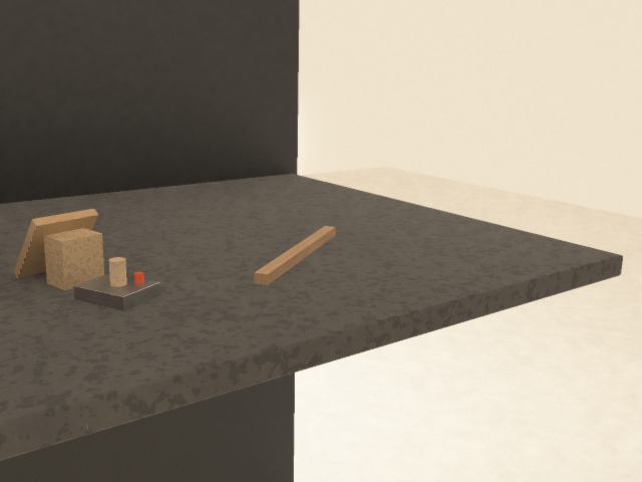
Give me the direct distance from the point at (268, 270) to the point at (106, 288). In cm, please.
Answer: 19 centimeters
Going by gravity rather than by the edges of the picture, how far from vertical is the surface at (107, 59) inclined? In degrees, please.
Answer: 0°
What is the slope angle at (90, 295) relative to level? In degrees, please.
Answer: 89°
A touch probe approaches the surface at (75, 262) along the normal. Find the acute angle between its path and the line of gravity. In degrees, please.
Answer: 90°
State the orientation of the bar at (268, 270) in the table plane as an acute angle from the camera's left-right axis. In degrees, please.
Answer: 71°
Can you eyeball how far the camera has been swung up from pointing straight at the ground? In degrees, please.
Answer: 75°
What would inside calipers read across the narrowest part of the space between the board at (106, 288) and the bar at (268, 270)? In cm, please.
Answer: 11 centimeters
